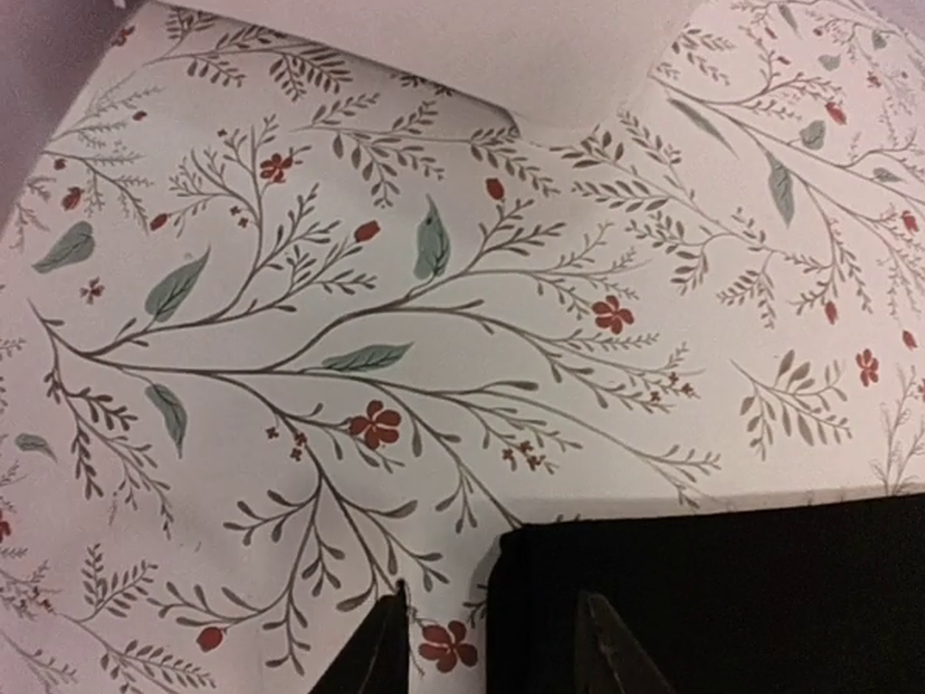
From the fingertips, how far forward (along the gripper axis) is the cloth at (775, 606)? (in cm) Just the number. 4.5
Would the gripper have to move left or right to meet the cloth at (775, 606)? right
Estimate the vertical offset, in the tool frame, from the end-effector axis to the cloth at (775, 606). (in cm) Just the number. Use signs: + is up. -7.2
